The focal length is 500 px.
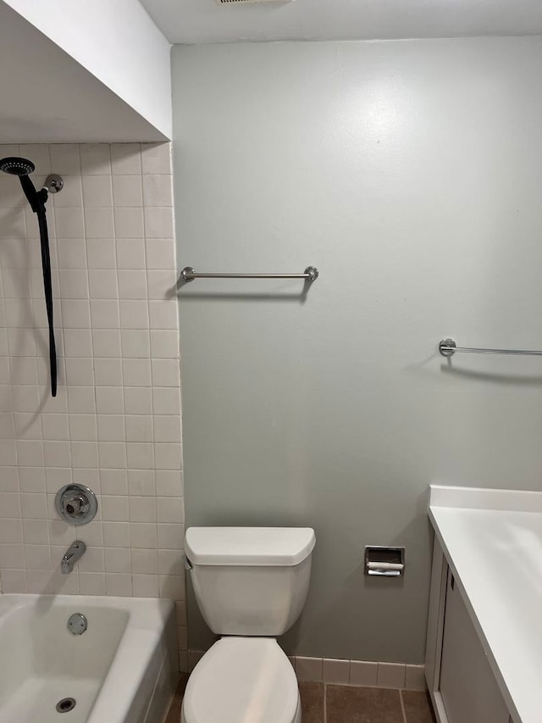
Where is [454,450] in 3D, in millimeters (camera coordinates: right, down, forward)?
(639, 310, 1738)

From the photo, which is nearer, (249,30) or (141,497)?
(249,30)

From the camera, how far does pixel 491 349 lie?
5.41 feet

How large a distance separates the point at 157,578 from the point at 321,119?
5.67 feet

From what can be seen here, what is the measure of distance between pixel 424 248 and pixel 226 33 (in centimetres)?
89

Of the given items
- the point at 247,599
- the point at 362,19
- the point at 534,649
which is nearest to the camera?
the point at 534,649

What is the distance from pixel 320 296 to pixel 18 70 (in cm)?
102

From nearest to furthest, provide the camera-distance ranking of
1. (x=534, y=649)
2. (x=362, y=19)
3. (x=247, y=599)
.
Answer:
(x=534, y=649) → (x=362, y=19) → (x=247, y=599)

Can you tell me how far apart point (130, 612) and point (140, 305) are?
1.13 m

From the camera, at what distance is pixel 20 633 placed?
1.86m

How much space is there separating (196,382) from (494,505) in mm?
1131

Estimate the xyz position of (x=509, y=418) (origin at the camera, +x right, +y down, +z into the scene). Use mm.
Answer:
(812, 193, 1699)

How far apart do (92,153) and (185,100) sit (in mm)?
350

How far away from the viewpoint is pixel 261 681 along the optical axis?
149 cm

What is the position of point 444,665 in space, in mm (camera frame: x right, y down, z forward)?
(592, 1040, 1705)

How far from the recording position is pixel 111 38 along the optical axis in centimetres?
113

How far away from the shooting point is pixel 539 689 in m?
1.03

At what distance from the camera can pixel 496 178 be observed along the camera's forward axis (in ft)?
5.16

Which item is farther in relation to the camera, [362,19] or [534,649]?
[362,19]

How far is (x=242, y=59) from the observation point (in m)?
1.57

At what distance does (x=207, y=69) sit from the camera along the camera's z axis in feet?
5.18

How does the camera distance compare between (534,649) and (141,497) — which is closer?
(534,649)

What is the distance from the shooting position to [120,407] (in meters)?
1.79
